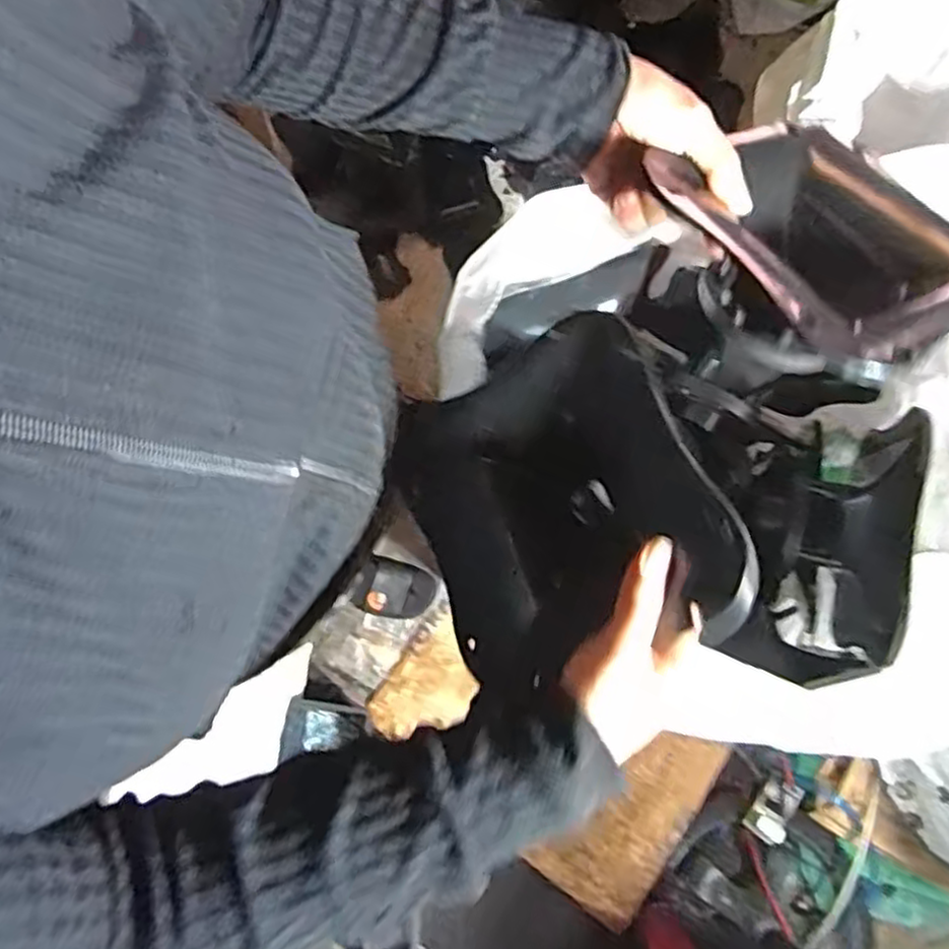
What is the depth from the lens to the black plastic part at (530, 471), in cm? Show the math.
Edges: (580, 314), (708, 633)
Physical size across the view ~ 20.9 cm
Size in pixels = sqrt((708 - 580)**2 + (633 - 314)**2) = 344 px
Focal length ~ 730 px
Depth = focal length * physical size / size in pixels = 730 * 20.9 / 344 = 44.4 cm
